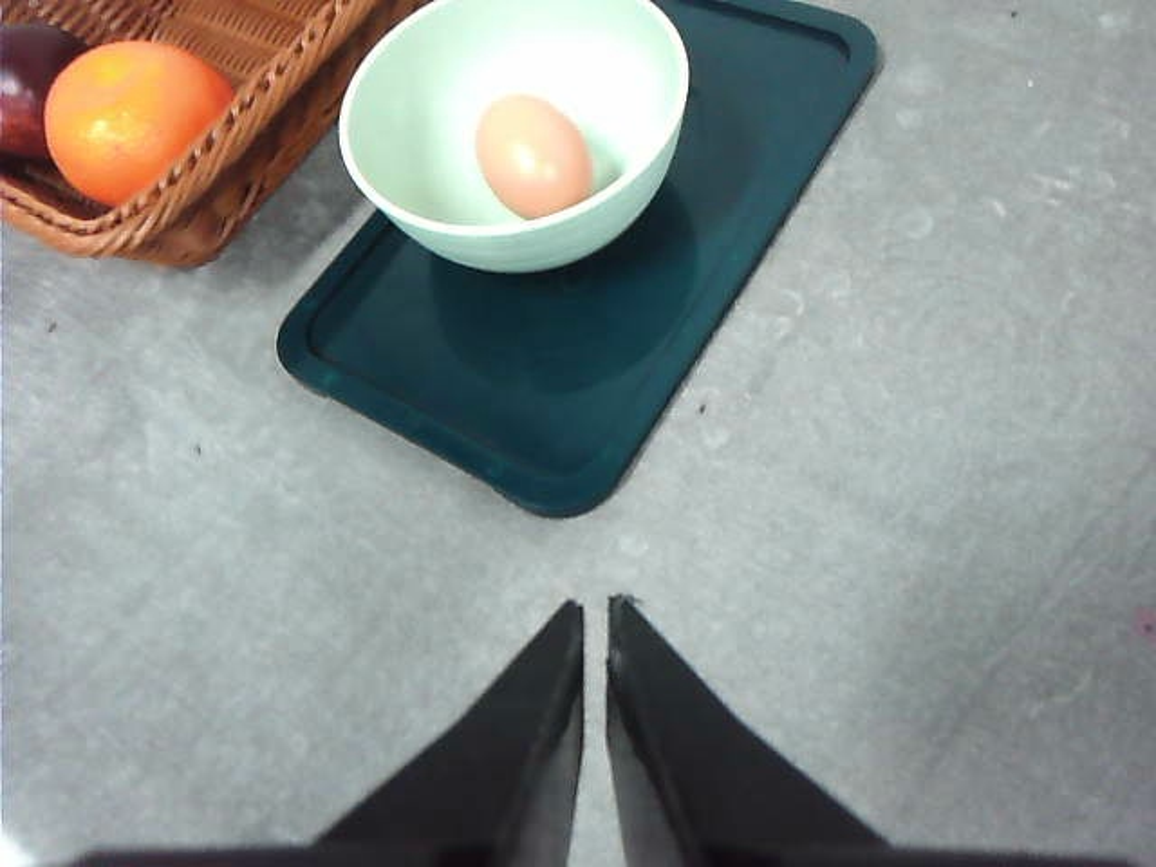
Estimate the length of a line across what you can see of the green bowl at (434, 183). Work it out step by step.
True size ≈ 12.2 cm
Edge pixels: (338, 136), (678, 136)
Size in the image = 678 - 338 = 340 px
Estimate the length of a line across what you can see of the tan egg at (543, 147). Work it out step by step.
True size ≈ 4.3 cm
Edge pixels: (486, 181), (578, 128)
Size in the image = √((578 - 486)² + (181 - 128)²) = 106 px
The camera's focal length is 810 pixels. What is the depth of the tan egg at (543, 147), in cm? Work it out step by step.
Distance = focal length × true size / size in the image = 810 × 4.3 / 106 = 32.9 cm
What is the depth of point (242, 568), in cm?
30.9
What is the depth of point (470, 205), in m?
0.342
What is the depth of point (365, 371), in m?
0.335
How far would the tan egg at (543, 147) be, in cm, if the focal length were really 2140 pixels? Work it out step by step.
Distance = focal length × true size / size in the image = 2140 × 4.3 / 106 = 86.8 cm
